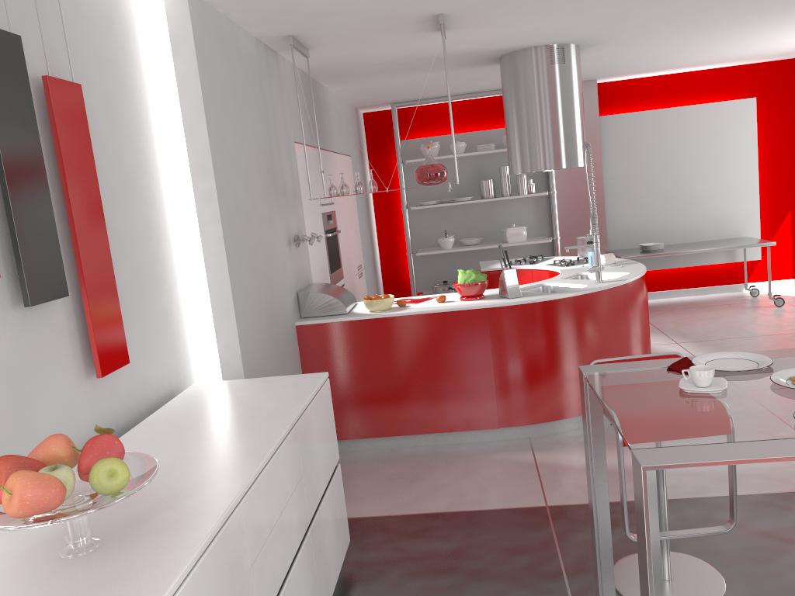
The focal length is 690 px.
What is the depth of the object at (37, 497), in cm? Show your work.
Opposite edges: (2, 493), (66, 493)
Physical span ≈ 13.5 cm
Span in pixels = 66 − 2 = 64 px
Distance = focal length × physical span ÷ span in pixels = 690 × 13.5 ÷ 64 = 145.5 cm
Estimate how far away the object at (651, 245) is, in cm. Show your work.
Opposite edges: (639, 245), (664, 245)
Physical span ≈ 27.5 cm
Span in pixels = 664 − 639 = 25 px
Distance = focal length × physical span ÷ span in pixels = 690 × 27.5 ÷ 25 = 759.0 cm
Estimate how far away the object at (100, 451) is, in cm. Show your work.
Opposite edges: (77, 471), (122, 443)
Physical span ≈ 12.5 cm
Span in pixels = √((122 − 77)² + (471 − 443)²) = 53 px
Distance = focal length × physical span ÷ span in pixels = 690 × 12.5 ÷ 53 = 162.7 cm
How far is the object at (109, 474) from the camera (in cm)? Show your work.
Opposite edges: (88, 477), (130, 477)
Physical span ≈ 9.2 cm
Span in pixels = 130 − 88 = 42 px
Distance = focal length × physical span ÷ span in pixels = 690 × 9.2 ÷ 42 = 151.1 cm
